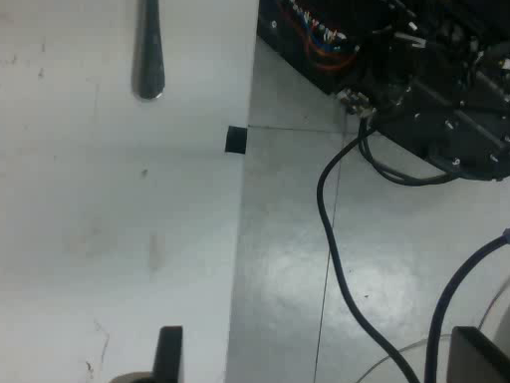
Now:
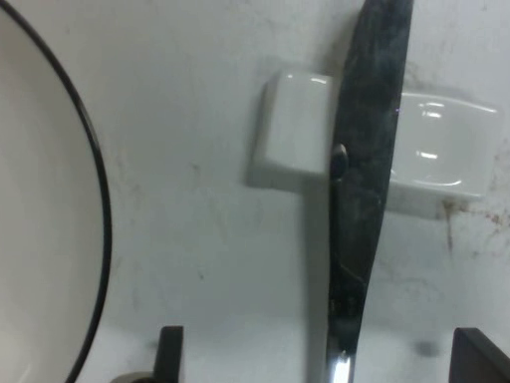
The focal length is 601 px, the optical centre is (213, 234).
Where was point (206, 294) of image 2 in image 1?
out of view
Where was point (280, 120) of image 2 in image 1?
out of view
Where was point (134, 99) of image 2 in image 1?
out of view
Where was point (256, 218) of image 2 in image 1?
out of view
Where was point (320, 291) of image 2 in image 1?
out of view
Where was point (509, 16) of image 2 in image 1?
out of view
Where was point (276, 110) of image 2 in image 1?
out of view
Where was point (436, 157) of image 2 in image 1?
out of view
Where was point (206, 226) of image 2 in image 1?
out of view
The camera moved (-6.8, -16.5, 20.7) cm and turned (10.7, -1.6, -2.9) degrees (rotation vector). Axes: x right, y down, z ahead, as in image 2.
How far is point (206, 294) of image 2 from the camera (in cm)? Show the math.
In image 1: out of view, so can't triangulate
Estimated depth ≈ 21.6 cm
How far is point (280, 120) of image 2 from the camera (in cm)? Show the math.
In image 1: out of view, so can't triangulate
Estimated depth ≈ 20.2 cm
